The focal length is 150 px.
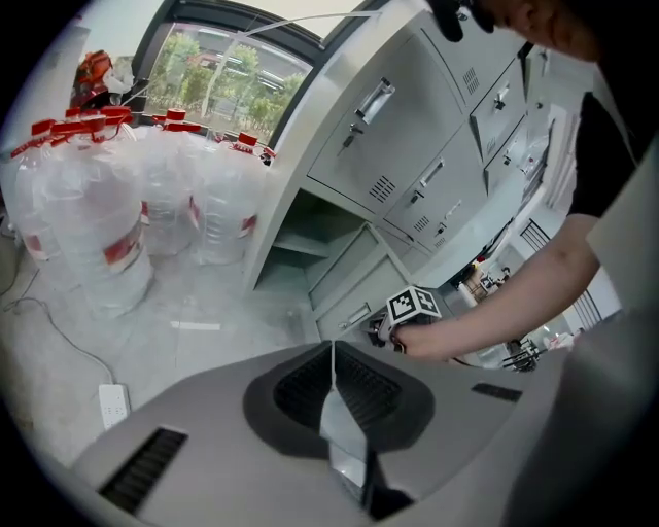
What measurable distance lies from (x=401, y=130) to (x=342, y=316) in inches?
23.01

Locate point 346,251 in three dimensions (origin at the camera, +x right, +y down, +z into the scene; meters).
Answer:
(0.063, -0.045, 0.572)

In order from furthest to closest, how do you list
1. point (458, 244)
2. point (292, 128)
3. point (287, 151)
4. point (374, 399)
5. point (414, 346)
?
point (458, 244) > point (292, 128) > point (287, 151) > point (414, 346) > point (374, 399)

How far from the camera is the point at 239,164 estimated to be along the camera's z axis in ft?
1.337

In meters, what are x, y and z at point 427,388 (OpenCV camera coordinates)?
(0.037, 0.048, 0.044)

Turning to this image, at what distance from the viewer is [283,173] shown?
364 mm

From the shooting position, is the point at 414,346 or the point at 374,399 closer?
the point at 374,399

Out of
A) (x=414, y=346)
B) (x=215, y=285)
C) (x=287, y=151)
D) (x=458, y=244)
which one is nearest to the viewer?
(x=414, y=346)

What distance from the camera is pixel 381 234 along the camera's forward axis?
1.802 ft

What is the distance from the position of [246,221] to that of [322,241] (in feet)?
1.052

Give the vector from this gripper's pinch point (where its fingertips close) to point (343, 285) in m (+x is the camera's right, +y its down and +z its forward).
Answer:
(0.041, 0.025, 0.438)

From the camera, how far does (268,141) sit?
78.2 cm

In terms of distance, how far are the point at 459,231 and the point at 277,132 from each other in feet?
3.821

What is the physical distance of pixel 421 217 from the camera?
0.545 metres

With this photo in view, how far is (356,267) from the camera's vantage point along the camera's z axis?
0.519 m

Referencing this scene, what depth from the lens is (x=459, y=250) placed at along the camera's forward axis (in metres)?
0.752

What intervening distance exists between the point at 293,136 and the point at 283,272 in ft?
1.865

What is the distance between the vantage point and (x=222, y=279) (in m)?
0.565

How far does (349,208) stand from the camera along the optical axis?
16.69 inches

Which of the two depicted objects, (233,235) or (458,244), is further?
(458,244)

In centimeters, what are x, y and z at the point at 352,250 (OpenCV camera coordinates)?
(8.2, -4.7, 55.0)

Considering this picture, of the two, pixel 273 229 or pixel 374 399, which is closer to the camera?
pixel 374 399

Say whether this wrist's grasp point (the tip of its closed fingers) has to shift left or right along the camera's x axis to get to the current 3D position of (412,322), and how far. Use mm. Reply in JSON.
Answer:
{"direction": "right", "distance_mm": 157}

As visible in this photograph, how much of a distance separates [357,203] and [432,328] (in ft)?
1.173

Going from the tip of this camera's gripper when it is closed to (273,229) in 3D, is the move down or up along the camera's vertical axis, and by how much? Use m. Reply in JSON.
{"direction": "up", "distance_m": 0.147}

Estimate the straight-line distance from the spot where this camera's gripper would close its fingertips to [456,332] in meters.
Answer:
0.232

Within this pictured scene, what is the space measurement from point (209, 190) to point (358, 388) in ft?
1.917
